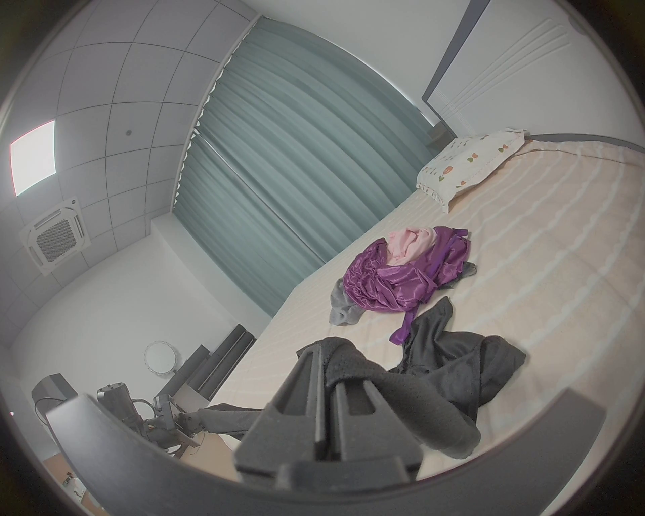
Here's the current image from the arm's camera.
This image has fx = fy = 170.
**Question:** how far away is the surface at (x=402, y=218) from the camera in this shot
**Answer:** 0.90 m

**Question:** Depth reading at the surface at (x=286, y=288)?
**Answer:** 2.47 m

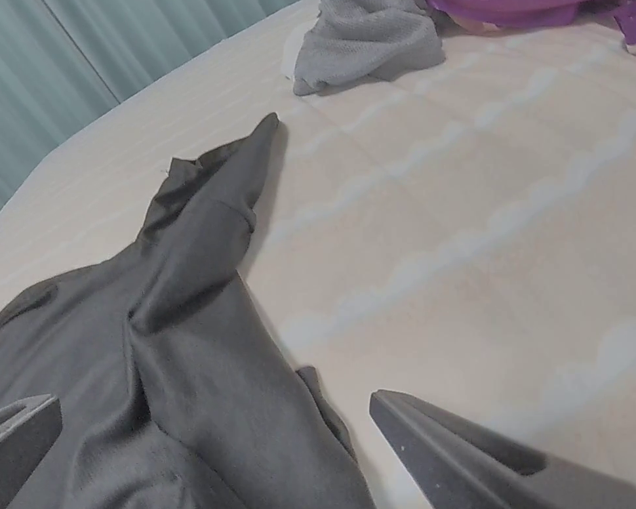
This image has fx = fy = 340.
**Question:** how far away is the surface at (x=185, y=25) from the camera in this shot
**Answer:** 1.19 m

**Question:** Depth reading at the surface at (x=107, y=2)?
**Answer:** 1.01 m

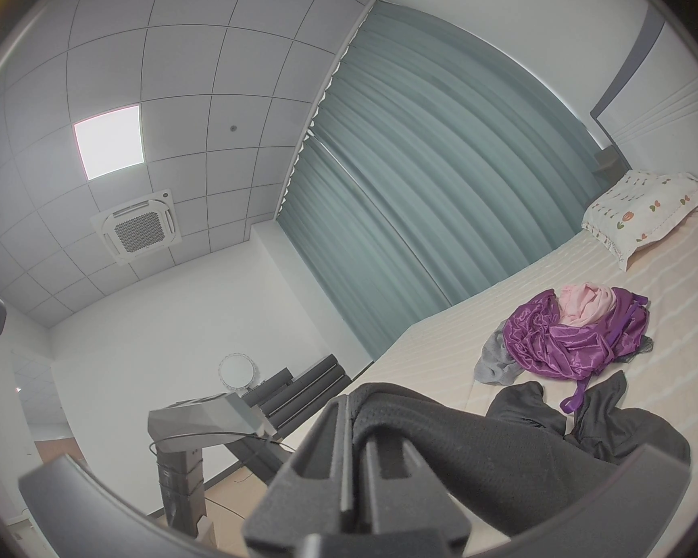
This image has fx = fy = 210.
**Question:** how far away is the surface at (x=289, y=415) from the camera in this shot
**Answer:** 2.19 m

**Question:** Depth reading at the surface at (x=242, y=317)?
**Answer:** 2.84 m

